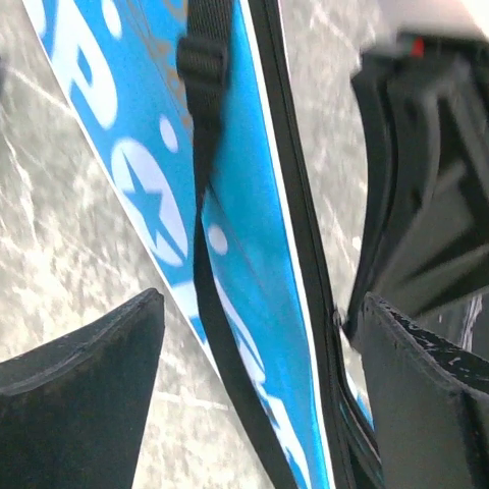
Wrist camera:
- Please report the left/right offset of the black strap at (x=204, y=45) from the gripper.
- 23 mm to the left
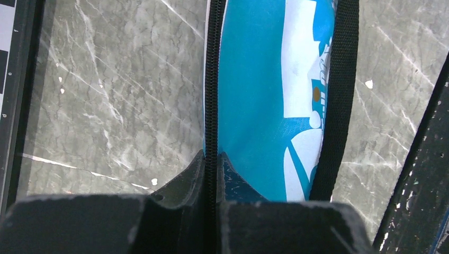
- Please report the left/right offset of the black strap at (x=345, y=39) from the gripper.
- 121 mm to the right
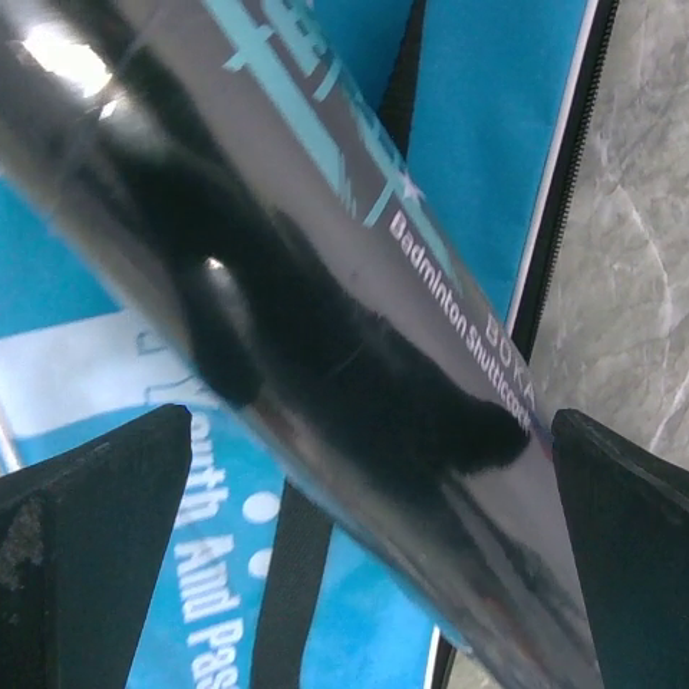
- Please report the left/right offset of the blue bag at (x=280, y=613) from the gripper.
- 34 mm to the left
